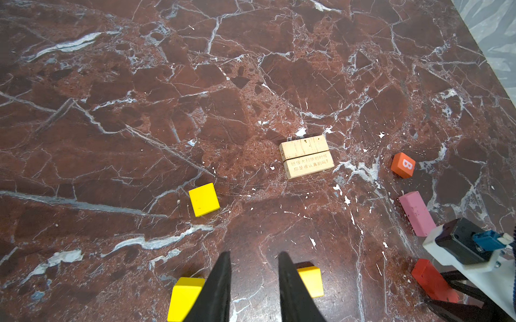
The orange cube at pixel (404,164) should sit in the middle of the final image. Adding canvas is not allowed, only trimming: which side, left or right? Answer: Left
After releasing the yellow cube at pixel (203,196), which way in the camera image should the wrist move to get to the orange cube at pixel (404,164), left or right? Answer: Right
